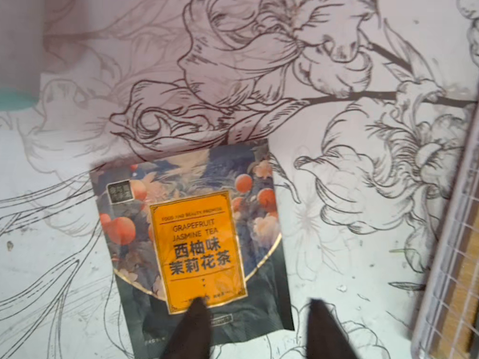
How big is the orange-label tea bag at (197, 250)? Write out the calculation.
Real size ~ 4.9 cm
Edges: (188, 198), (208, 306)
Apparent size = sqrt((208 - 188)**2 + (306 - 198)**2) = 110 px
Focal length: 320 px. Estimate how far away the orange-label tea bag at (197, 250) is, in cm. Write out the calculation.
Distance = focal length * real size / apparent size = 320 * 4.9 / 110 = 14.3 cm
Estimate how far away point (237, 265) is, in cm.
14.9
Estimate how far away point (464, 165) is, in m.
0.160
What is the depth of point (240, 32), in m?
0.143
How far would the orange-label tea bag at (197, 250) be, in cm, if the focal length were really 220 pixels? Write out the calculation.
Distance = focal length * real size / apparent size = 220 * 4.9 / 110 = 9.8 cm
